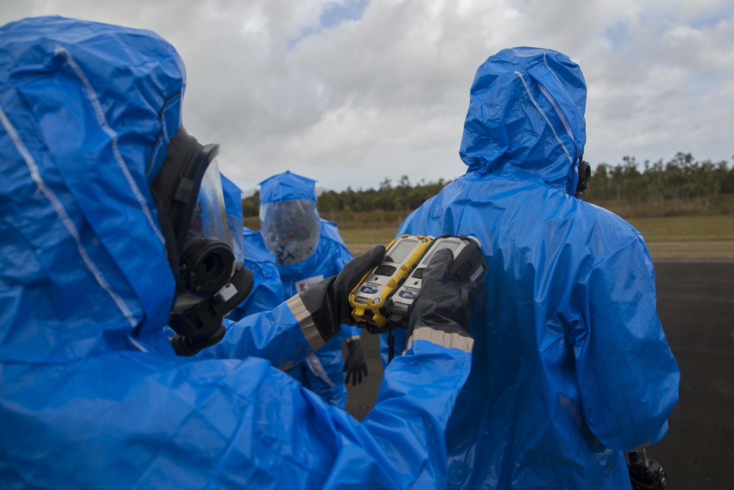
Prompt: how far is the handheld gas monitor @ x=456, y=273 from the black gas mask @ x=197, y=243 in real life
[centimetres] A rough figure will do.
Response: 35

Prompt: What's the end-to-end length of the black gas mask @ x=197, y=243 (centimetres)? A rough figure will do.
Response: 27

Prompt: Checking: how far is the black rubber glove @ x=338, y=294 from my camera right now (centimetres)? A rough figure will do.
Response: 90

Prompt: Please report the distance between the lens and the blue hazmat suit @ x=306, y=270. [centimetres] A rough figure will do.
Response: 199

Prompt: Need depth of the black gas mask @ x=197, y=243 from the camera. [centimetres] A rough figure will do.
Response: 69

